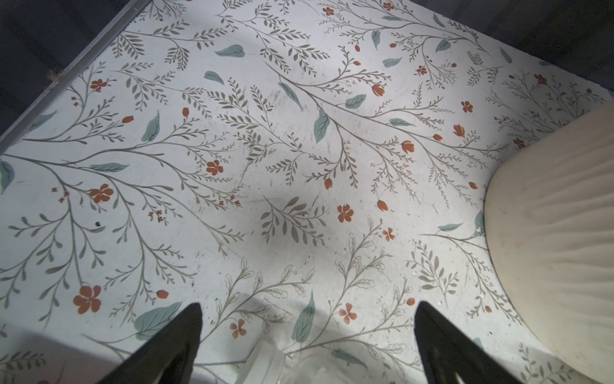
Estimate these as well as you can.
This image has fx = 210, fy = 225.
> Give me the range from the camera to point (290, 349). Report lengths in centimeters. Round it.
About 16 cm from the camera.
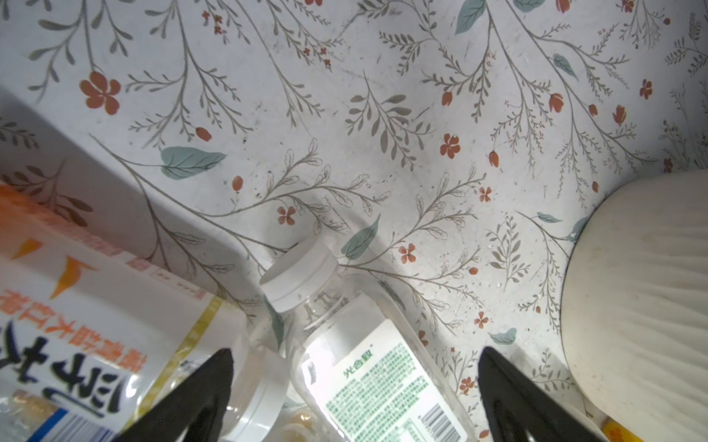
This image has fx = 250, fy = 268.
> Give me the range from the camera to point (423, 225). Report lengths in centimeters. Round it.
About 18 cm from the camera.
